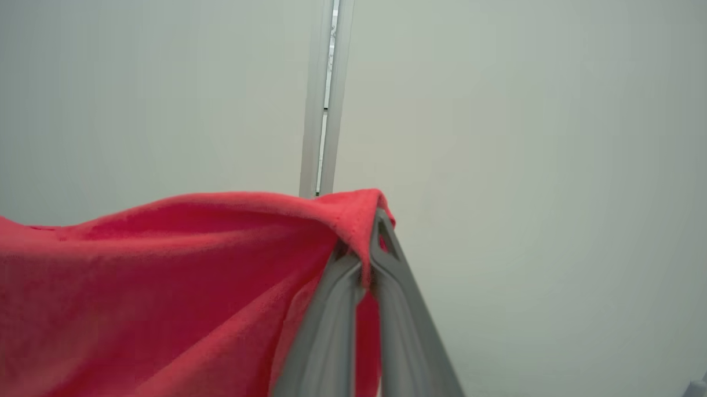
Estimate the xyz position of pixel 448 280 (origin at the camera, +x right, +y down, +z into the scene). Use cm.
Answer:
(21.9, 19.1, 66.0)

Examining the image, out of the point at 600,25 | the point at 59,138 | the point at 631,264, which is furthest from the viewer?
the point at 59,138

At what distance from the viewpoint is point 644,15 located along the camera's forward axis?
1.662 feet

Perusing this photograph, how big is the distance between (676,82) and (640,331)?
548 millimetres

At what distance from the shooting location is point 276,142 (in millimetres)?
637

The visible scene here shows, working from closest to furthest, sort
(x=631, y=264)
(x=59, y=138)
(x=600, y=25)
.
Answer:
(x=600, y=25) < (x=631, y=264) < (x=59, y=138)

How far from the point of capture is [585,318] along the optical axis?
635 millimetres

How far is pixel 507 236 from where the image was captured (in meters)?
0.623

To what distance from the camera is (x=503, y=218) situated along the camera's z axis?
61.8cm

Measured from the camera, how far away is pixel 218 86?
2.065 ft

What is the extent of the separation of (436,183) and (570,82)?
329 mm

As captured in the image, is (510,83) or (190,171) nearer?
(510,83)

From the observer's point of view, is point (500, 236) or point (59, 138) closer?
point (500, 236)

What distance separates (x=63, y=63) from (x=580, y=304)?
1337 millimetres

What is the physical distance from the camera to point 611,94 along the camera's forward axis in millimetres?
543

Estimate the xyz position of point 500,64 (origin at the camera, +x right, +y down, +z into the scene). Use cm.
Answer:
(29.4, -26.9, 56.1)

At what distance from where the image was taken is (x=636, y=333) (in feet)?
2.056

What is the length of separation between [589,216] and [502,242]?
7.31 inches

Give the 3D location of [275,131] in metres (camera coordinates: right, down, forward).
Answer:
(-0.172, -0.147, 0.633)

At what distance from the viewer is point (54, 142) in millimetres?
698

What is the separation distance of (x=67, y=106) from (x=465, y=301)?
106.7 cm

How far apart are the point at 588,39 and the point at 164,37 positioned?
885 mm

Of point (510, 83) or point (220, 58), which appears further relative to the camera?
point (220, 58)
